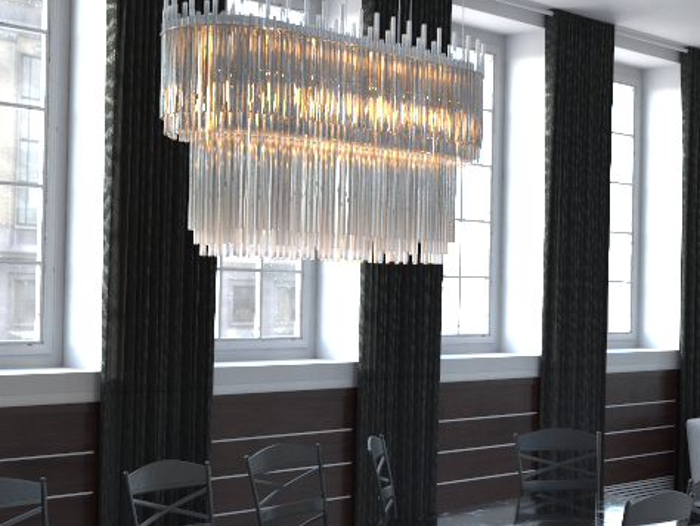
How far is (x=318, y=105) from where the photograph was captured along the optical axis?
12.8 feet

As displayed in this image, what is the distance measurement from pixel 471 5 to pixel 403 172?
3.39m

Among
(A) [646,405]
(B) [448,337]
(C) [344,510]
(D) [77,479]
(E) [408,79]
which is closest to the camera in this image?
(E) [408,79]

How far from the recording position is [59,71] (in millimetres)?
6011

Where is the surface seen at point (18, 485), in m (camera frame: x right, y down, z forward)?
(-1.09, 0.73, 4.39)

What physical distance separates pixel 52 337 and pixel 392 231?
231cm

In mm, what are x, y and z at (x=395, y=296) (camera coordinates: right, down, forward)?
(241, 176, 6932)

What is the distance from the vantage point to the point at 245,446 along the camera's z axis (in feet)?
20.7

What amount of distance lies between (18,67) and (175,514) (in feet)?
6.92

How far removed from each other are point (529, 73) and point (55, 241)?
3.34 m

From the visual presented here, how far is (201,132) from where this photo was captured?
12.8 ft

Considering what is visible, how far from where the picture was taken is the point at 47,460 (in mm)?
5584

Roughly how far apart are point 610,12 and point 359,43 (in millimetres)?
4248

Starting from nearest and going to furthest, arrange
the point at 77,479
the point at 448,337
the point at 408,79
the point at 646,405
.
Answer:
the point at 408,79, the point at 77,479, the point at 448,337, the point at 646,405

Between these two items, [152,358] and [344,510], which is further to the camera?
[344,510]

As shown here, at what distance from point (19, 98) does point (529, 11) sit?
326 centimetres

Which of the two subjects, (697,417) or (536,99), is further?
(697,417)

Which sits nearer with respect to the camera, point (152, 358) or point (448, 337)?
point (152, 358)

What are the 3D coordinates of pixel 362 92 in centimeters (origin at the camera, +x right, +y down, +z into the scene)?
(4, -53, 406)

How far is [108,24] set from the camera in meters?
5.73

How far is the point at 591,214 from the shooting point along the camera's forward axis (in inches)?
320

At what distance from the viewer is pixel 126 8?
19.0 ft

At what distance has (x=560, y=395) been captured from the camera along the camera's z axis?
7918 millimetres
